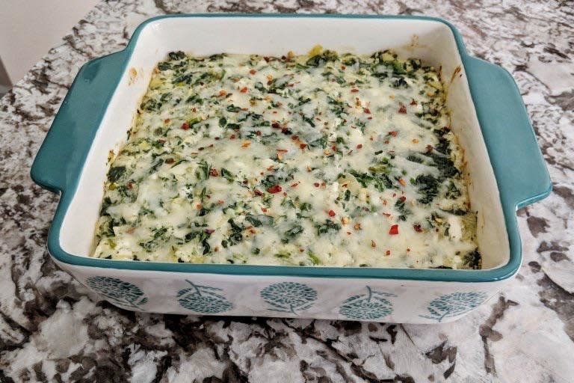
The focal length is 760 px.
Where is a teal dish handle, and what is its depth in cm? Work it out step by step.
Location: (508, 134)
Endpoints: (480, 59), (532, 203)
Span in the image = √((532 − 480)² + (203 − 59)²) = 153 px
True span ≈ 9.0 cm
Distance = focal length × true span ÷ span in the image = 760 × 9.0 ÷ 153 = 44.7 cm
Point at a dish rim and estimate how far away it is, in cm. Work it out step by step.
Location: (292, 271)
Endpoints: (31, 174), (542, 197)
Span in the image = √((542 − 31)² + (197 − 174)²) = 512 px
True span ≈ 25.8 cm
Distance = focal length × true span ÷ span in the image = 760 × 25.8 ÷ 512 = 38.3 cm
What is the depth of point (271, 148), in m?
0.498
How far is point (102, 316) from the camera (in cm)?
45.7
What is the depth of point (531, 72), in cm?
62.7
